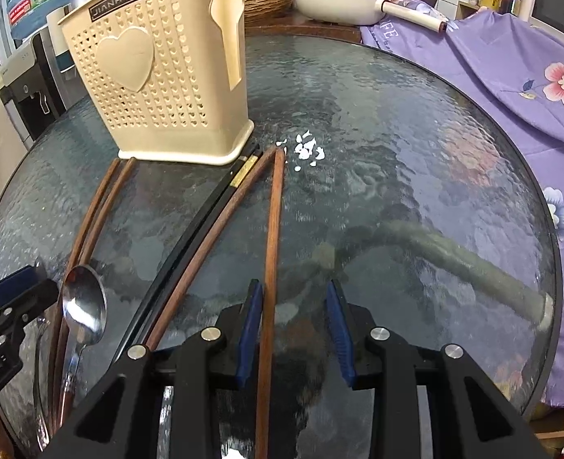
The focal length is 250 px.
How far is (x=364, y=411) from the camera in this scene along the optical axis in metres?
0.10

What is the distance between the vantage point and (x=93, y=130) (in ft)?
0.85

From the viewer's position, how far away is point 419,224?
156 mm

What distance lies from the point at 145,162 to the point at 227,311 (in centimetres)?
17.8

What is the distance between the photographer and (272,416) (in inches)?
3.86

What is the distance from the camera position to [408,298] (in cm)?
12.8

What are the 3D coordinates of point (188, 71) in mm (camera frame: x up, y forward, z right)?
(97, 127, -60)

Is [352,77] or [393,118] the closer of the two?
[393,118]

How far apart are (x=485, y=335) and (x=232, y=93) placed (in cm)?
23.7

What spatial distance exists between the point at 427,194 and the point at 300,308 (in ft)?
0.42

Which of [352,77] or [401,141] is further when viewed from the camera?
[352,77]

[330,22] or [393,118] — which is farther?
[330,22]

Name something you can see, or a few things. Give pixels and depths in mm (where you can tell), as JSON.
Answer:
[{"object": "brown chopstick", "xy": [271, 243], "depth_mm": 149}, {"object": "white pan", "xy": [335, 3]}, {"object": "purple flowered cloth", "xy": [540, 91]}]

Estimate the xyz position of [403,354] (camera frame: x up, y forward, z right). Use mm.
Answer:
(-38, 63, 36)

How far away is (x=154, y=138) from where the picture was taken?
7.21 inches

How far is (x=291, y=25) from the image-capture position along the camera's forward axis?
20.42 inches

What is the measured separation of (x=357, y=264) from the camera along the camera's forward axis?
0.468 feet

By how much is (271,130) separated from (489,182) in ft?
0.71
